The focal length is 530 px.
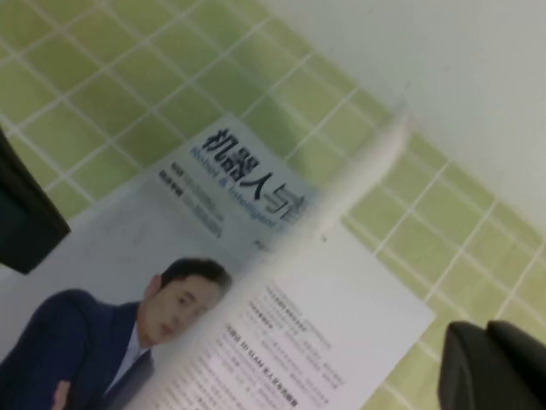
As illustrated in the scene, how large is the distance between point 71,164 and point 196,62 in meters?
0.138

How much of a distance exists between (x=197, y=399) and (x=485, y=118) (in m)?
0.287

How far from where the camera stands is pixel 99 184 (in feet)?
1.229

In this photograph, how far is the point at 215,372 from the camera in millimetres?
331

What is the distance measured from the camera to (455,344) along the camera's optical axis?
10.6 centimetres

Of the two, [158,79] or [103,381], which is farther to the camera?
[158,79]

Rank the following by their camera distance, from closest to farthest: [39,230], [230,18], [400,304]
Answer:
[39,230]
[400,304]
[230,18]

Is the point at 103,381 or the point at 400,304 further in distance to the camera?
the point at 400,304

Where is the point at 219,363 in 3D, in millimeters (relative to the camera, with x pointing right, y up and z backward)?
(-34, -100, -334)

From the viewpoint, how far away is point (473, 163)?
44.0cm

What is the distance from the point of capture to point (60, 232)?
0.189m

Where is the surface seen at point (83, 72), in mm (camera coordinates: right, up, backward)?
(-146, 102, -416)

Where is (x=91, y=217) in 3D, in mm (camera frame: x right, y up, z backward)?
(-123, -8, -362)

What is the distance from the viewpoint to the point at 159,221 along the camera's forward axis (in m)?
0.371

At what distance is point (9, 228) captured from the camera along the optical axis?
0.581 feet

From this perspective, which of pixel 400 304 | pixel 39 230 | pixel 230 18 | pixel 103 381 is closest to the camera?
pixel 39 230

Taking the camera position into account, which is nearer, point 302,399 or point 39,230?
point 39,230

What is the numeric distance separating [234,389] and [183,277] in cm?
7.9

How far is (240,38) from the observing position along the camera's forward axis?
470 millimetres

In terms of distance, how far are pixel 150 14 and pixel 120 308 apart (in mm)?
259

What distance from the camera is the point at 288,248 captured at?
1.259 feet

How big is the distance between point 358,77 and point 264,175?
13.3cm

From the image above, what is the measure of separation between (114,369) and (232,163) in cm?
17.0
